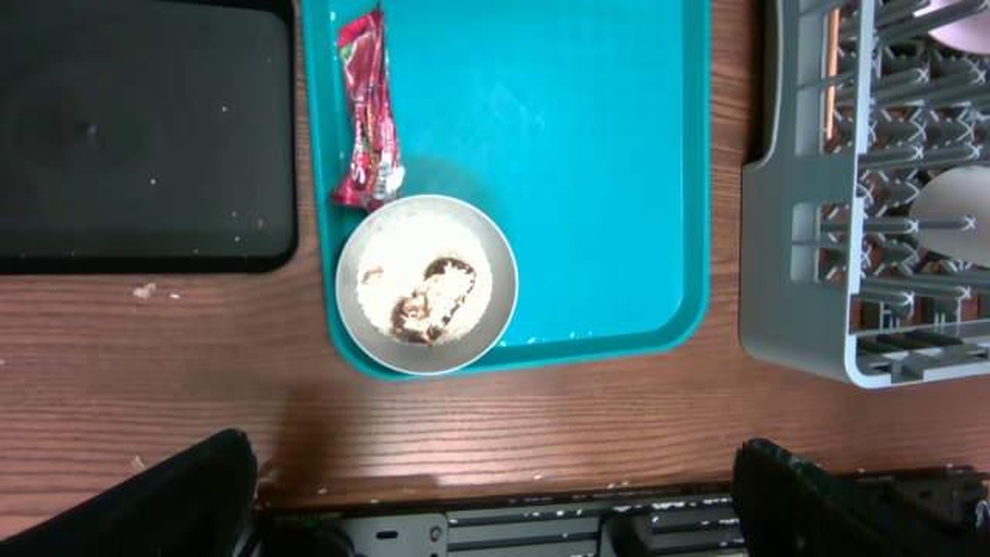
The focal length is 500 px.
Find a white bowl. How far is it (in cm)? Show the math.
Position in the image: (410, 358)
Edge pixels: (336, 284), (517, 284)
Size in the image = 517 - 336 = 181 px
True size: about 12.3 cm
Distance from the camera = focal length * true size / size in the image = 500 * 12.3 / 181 = 34.0 cm
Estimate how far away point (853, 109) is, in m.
0.331
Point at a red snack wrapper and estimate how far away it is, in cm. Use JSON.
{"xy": [368, 186], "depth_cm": 32.7}
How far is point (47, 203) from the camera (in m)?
0.318
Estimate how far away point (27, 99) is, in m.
0.310
